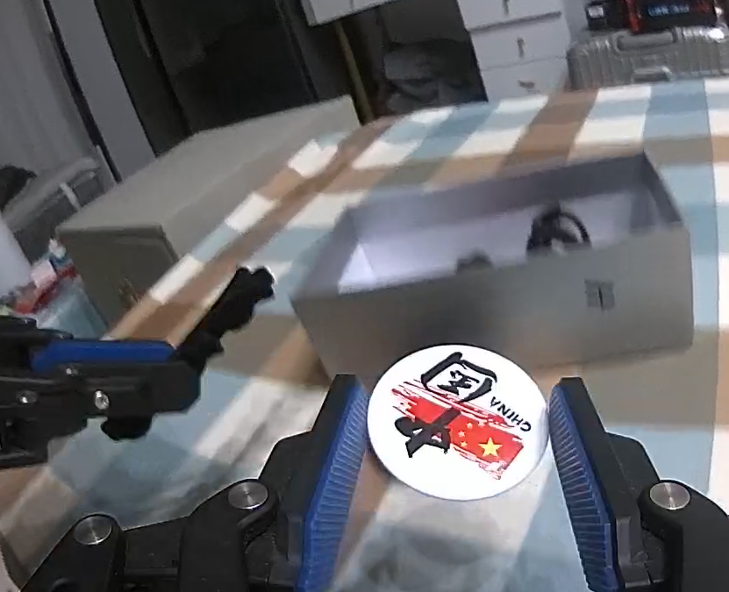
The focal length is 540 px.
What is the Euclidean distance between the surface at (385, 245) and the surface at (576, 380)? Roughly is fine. 0.23 m
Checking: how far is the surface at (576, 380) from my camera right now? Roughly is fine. 0.11 m
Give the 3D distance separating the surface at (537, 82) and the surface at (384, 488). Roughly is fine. 1.68 m
